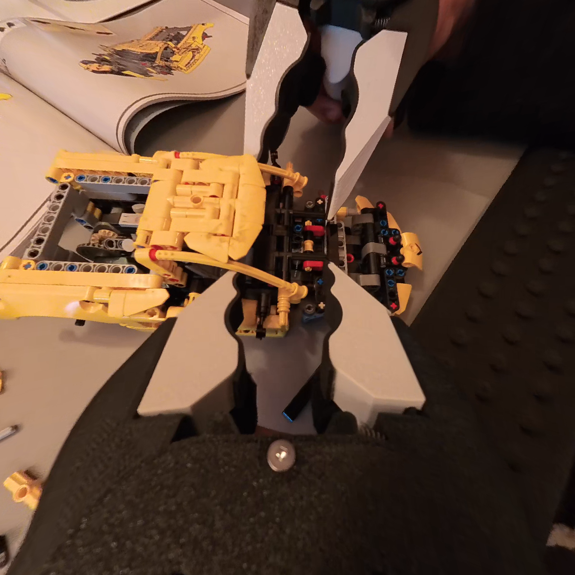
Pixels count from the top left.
The actual distance between the spot at <151, 20> and the spot at <269, 322> is close to 411 mm.
In this image, the depth of the spot at <246, 541> is roughly 39 mm.
The distance from the camera to the spot at <45, 157> is 184 mm.
